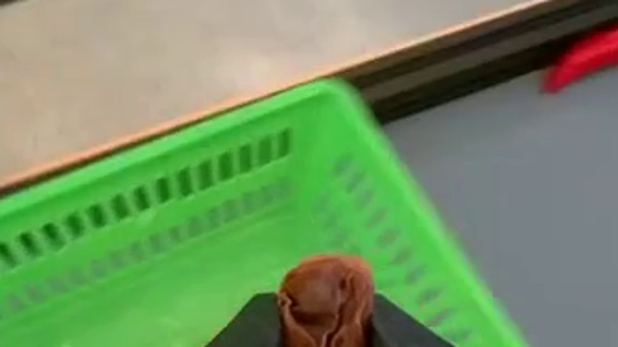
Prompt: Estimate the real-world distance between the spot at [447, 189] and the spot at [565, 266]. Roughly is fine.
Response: They're about 2 inches apart.

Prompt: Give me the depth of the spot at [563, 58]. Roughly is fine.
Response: I'd say 10 inches.

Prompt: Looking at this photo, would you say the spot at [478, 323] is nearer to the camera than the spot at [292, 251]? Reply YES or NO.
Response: YES

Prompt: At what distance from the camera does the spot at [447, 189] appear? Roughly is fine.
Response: Looks like 9 inches.

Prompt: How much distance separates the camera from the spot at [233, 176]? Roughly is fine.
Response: That's 8 inches.

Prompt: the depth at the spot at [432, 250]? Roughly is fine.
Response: The camera is 6 inches from the spot at [432, 250].

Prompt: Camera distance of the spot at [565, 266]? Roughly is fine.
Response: 9 inches.

